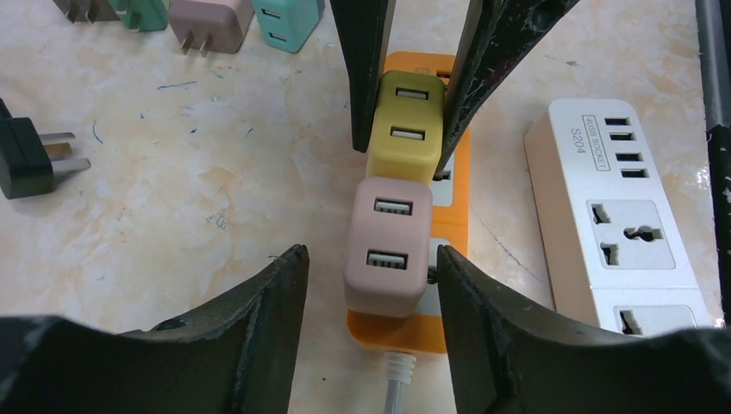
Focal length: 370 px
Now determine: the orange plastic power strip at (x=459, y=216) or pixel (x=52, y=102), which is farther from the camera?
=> Looks like pixel (x=52, y=102).
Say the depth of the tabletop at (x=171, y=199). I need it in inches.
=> I'd estimate 8.1in.
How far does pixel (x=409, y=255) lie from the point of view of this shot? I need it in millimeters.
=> It's roughly 114mm from the lens.
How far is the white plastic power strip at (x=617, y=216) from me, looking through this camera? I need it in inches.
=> Estimated at 6.8in.
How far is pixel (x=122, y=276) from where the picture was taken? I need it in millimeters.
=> I'd estimate 190mm.
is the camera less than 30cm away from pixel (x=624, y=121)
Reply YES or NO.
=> YES
